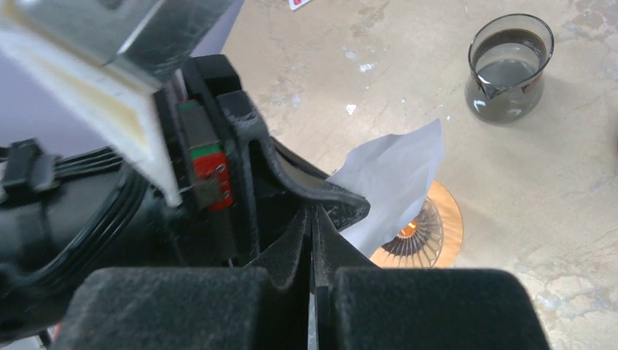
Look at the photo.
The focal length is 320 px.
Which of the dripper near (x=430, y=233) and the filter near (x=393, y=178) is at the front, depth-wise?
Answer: filter
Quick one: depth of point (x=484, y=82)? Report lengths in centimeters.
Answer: 31.7
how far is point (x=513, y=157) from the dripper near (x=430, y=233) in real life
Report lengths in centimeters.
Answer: 18.7
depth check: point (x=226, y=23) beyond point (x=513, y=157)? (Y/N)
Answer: Y
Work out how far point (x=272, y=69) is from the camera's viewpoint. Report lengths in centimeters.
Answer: 60.1
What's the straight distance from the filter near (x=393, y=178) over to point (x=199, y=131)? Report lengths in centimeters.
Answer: 11.4
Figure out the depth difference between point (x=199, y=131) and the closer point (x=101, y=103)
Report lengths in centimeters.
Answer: 2.4
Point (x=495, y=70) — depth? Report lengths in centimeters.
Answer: 41.3
